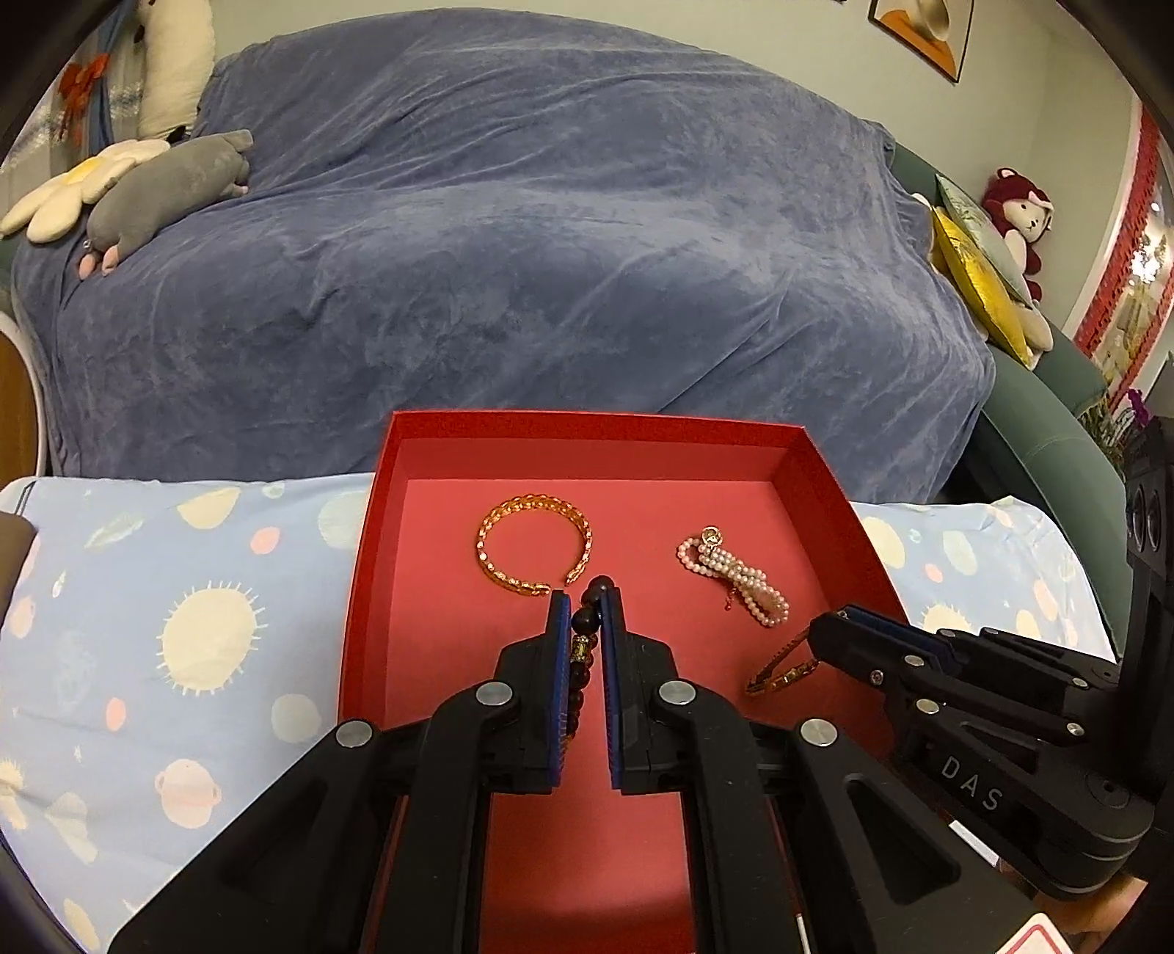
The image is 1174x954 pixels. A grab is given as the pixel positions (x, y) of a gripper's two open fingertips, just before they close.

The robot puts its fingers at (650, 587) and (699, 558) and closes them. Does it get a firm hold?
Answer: No

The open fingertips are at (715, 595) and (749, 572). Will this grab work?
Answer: Yes

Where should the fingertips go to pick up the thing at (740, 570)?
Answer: [[702, 591], [739, 550]]

